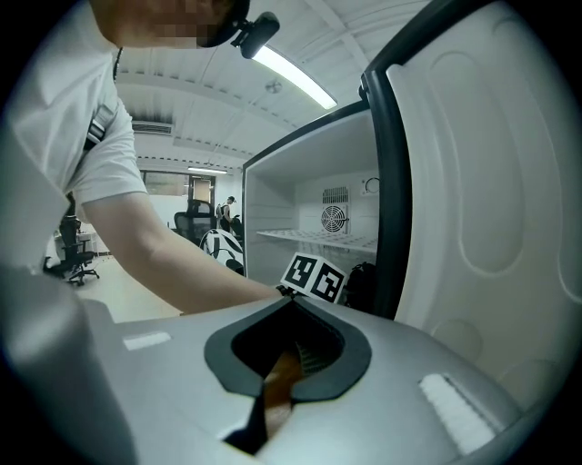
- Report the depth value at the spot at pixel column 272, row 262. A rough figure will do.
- Looks like 48 centimetres.
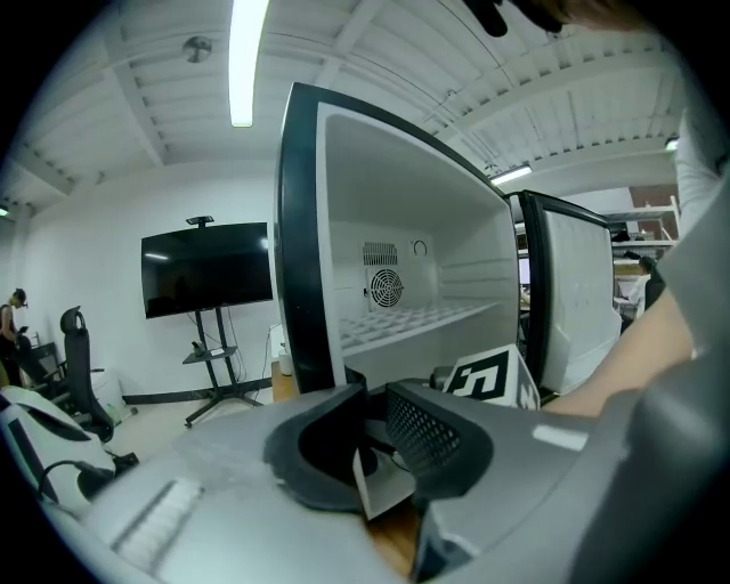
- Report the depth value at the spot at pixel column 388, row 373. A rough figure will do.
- Looks like 38 centimetres.
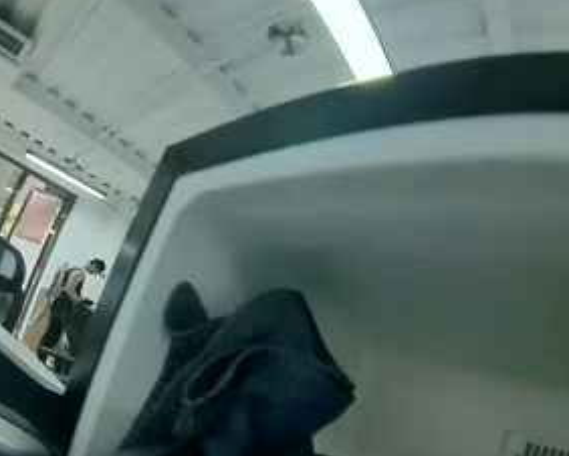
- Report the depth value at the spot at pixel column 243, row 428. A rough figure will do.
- Looks like 8 centimetres.
